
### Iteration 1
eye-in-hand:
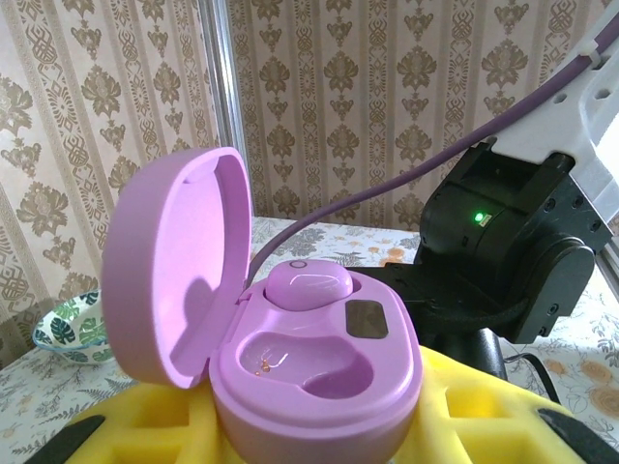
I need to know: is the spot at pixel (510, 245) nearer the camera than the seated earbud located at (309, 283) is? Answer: nope
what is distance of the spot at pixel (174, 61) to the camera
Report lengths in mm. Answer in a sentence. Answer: The estimated depth of the spot at pixel (174, 61) from the camera is 690 millimeters.
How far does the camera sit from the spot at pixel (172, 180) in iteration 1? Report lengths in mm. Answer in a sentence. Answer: Relative to the camera, the spot at pixel (172, 180) in iteration 1 sits at a depth of 56 millimeters.
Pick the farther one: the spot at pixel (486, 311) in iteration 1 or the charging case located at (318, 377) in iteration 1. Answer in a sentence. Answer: Seen from the camera, of the spot at pixel (486, 311) in iteration 1 and the charging case located at (318, 377) in iteration 1 the further one is the spot at pixel (486, 311) in iteration 1.

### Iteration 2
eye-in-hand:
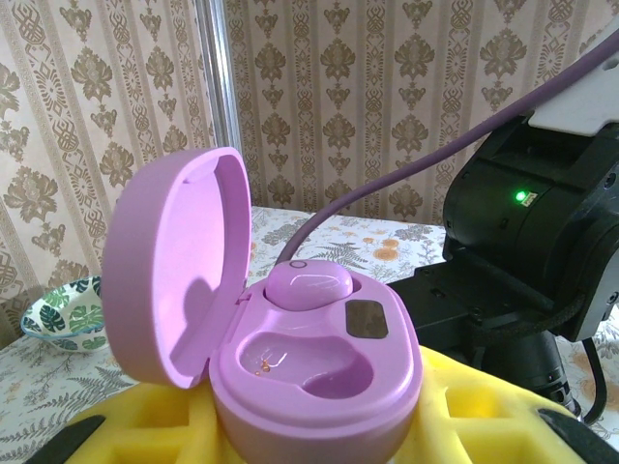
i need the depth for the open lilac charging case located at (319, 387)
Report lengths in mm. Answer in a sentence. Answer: Seen from the camera, the open lilac charging case located at (319, 387) lies at a depth of 67 millimeters.

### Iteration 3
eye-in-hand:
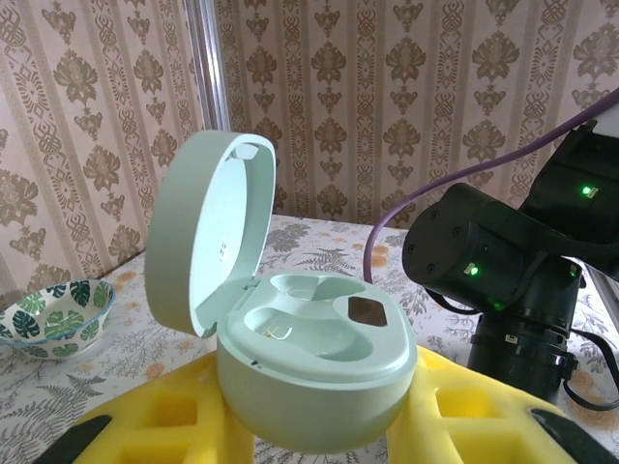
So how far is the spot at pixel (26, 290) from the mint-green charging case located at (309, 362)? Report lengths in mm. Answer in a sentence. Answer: The real-world distance between the spot at pixel (26, 290) and the mint-green charging case located at (309, 362) is approximately 598 millimeters.
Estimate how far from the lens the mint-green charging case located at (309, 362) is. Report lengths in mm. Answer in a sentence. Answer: The distance from the camera to the mint-green charging case located at (309, 362) is 61 millimeters.
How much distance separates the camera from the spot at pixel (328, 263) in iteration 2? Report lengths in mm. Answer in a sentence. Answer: Measured from the camera, the spot at pixel (328, 263) in iteration 2 is 95 millimeters away.
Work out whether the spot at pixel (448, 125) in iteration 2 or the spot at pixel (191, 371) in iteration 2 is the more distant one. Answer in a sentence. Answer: Between the spot at pixel (191, 371) in iteration 2 and the spot at pixel (448, 125) in iteration 2, the one that lies farther from the camera is the spot at pixel (448, 125) in iteration 2.
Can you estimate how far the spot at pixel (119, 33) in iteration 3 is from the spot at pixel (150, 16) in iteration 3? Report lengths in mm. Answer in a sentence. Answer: Measured point to point, the spot at pixel (150, 16) in iteration 3 and the spot at pixel (119, 33) in iteration 3 are 81 millimeters apart.
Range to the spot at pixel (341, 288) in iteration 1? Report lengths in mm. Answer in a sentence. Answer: The spot at pixel (341, 288) in iteration 1 has a depth from the camera of 88 millimeters.
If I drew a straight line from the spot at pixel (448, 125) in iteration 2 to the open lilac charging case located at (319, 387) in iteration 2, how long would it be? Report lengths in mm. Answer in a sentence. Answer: Measured point to point, the spot at pixel (448, 125) in iteration 2 and the open lilac charging case located at (319, 387) in iteration 2 are 698 millimeters apart.
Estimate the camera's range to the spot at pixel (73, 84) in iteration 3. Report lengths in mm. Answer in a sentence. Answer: The z-distance from the camera to the spot at pixel (73, 84) in iteration 3 is 538 millimeters.
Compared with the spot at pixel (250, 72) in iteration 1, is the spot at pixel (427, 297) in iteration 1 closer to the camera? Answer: yep
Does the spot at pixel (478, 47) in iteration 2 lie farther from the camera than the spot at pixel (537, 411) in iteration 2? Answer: yep
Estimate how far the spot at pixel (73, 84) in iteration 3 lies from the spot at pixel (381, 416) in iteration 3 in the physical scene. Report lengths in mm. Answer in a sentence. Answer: The vector from the spot at pixel (381, 416) in iteration 3 to the spot at pixel (73, 84) in iteration 3 has a length of 642 millimeters.
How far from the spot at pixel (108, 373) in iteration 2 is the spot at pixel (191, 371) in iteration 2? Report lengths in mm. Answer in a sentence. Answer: Between the spot at pixel (191, 371) in iteration 2 and the spot at pixel (108, 373) in iteration 2, the distance is 424 millimeters.
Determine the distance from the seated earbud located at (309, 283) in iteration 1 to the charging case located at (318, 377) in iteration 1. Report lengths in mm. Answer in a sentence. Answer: Going straight from the seated earbud located at (309, 283) in iteration 1 to the charging case located at (318, 377) in iteration 1 covers 24 millimeters.
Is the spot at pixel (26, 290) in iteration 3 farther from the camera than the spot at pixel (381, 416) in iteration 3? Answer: yep
